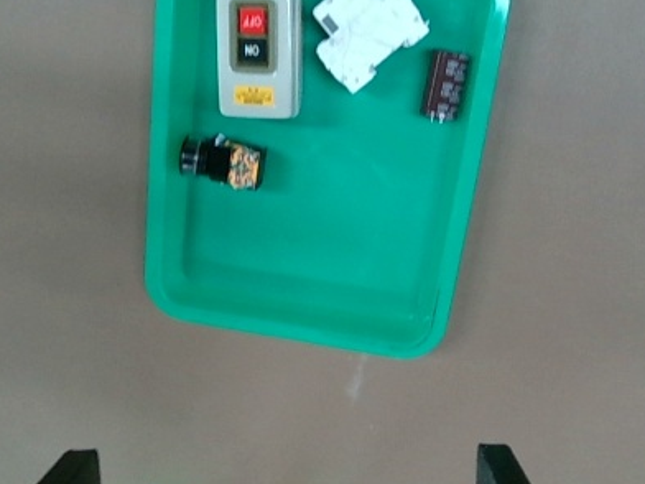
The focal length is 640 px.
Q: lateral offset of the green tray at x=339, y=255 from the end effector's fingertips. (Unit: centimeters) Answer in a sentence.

The left/right displacement of the green tray at x=339, y=255 relative to the tool tip is 1.6 cm to the right.

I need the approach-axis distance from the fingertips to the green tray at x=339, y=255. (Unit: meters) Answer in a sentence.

Only counting the approach direction, the green tray at x=339, y=255 is forward of the fingertip plane by 0.393 m.

